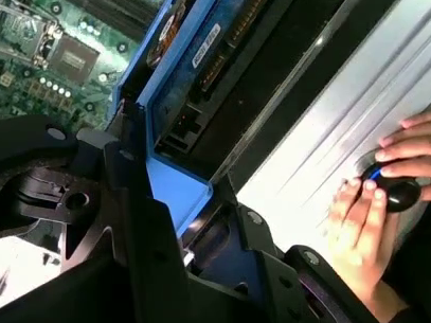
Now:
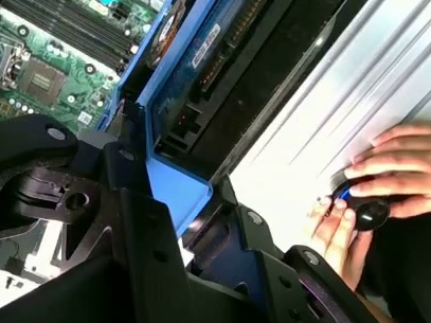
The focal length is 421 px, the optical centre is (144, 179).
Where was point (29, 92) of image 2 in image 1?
[59, 71]
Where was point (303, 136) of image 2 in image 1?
[333, 117]
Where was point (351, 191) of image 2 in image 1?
[381, 171]
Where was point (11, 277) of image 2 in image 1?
[47, 254]
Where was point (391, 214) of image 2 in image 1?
[421, 196]
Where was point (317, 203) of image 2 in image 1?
[344, 186]
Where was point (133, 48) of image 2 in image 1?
hidden
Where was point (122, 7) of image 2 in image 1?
out of view
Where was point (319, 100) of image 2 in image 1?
[350, 80]
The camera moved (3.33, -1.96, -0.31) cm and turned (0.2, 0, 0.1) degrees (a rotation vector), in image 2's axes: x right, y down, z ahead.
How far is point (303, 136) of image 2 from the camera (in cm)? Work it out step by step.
In image 1: (333, 117)
Lens distortion: small
Without the rotation = (333, 117) rotated by (-0.2, 0, -0.1) degrees = (333, 118)
Parallax in x = 333 − 303 = 30 px
Pixels from centre = 333 − 144 = 189 px
Depth = (focal length × move right − pixels from centre × move ahead) / parallax = (421 × 3.33 − 189 × (-0.31)) / 30 = (1401.93 − (-58.59)) / 30 = 1460.52 / 30 = 48.7 cm
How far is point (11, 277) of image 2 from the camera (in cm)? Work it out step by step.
In image 1: (47, 254)
Lens distortion: small
Without the rotation = (47, 254) rotated by (-0.2, 0, -0.1) degrees = (47, 256)
Parallax in x = 47 − 11 = 36 px
Pixels from centre = 47 − 144 = -97 px
Depth = (focal length × move right − pixels from centre × move ahead) / parallax = (421 × 3.33 − (-97) × (-0.31)) / 36 = (1401.93 − 30.07) / 36 = 1371.86 / 36 = 38.1 cm
